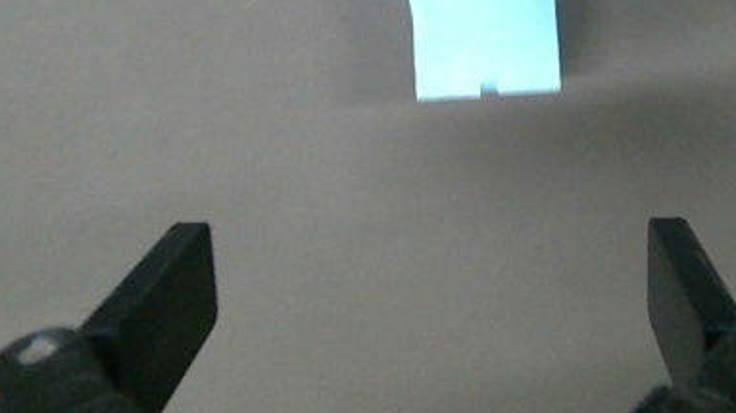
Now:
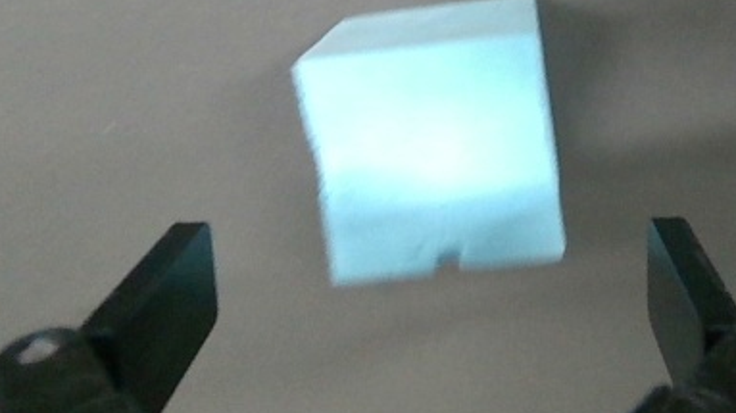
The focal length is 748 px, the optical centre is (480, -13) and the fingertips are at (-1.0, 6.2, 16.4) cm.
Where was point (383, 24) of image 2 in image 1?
out of view
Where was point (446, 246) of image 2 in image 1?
[488, 84]
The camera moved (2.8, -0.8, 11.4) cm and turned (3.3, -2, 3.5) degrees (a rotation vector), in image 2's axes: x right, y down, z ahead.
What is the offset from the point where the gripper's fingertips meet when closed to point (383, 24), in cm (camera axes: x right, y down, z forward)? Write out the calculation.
Match in image 1: out of view, so can't triangulate
Depth by eye ≈ 22.2 cm
Right of the camera = (x - centre x) · depth / focal length = (383 - 480) · 22.2 / 748 = -2.9 cm
Down from the camera = (y - centre y) · depth / focal length = (24 - (-13)) · 22.2 / 748 = 1.1 cm
Offset = (right, down, depth) - fingertips = (-2.9, 1.1, 22.2) - (-1.0, 6.2, 16.4) = (-1.9, -5.1, 5.8) cm
If I closed now, would that point be between the fingertips? no
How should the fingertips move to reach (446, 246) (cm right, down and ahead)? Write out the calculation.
Match in image 1: (488, 84)
Lens distortion: small
Without the rotation = (488, 84) rotated by (-3.3, 2, -3.5) degrees = (522, 127)
Shift in y = 127 - 246 = -119 px
Pixels from centre = 127 - (-13) = 140 px
Depth = (focal length · move down - pixels from centre · move ahead) / shift = (748 · (-0.8) - 140 · 11.4) / (-119) = (-598.4 - 1596) / (-119) = -2194.4 / (-119) = 18.4 cm
Right of the camera = (x - centre x) · depth / focal length = (446 - 480) · 18.4 / 748 = -0.8 cm
Down from the camera = (y - centre y) · depth / focal length = (246 - (-13)) · 18.4 / 748 = 6.4 cm
Offset = (right, down, depth) - fingertips = (-0.8, 6.4, 18.4) - (-1.0, 6.2, 16.4) = (0.2, 0.2, 2.0) cm
If I closed now, would that point be between the fingertips? no
